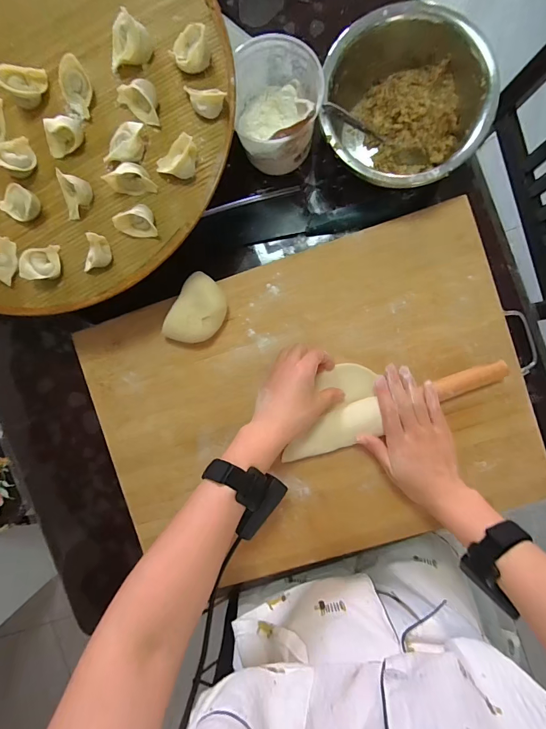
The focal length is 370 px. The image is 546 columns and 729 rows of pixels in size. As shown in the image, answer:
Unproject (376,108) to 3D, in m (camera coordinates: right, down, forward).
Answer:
(0.136, -0.335, 0.479)

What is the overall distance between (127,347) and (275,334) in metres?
0.209

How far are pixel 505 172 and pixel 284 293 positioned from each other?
0.595 meters

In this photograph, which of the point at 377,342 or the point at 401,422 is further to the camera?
the point at 377,342

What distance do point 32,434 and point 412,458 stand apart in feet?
1.775

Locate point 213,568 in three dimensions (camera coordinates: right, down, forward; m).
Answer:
(-0.055, 0.186, 0.334)

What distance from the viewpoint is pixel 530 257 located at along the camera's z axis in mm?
735

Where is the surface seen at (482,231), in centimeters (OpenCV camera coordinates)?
(27.5, -17.5, 47.9)

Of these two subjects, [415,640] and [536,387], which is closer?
[415,640]

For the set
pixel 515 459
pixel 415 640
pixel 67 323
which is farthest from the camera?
pixel 67 323

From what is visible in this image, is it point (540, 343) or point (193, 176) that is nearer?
point (193, 176)

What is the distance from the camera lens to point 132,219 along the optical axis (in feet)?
1.259

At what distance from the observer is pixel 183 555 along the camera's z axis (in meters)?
0.300

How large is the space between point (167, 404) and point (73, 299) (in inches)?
7.18

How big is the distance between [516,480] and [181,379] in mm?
474

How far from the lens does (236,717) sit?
208 millimetres

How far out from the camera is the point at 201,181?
394 millimetres

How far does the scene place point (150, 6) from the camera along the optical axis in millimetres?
397

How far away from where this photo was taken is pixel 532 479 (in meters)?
0.484

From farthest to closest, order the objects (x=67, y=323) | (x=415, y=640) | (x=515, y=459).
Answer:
(x=67, y=323) → (x=515, y=459) → (x=415, y=640)

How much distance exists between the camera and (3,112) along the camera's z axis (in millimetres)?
406

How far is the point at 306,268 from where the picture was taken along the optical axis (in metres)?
0.493

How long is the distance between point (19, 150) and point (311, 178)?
15.08 inches
